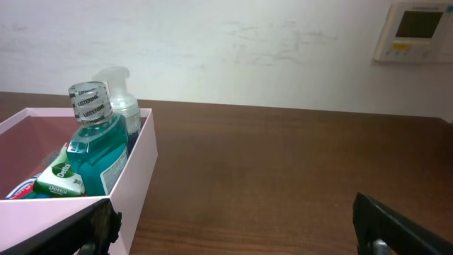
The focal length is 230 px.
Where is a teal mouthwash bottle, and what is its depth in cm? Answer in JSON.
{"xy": [96, 151], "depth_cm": 21.9}
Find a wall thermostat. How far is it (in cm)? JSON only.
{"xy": [415, 40], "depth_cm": 52.1}
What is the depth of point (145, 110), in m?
0.36
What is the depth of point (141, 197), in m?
0.30
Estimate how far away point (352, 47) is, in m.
0.55
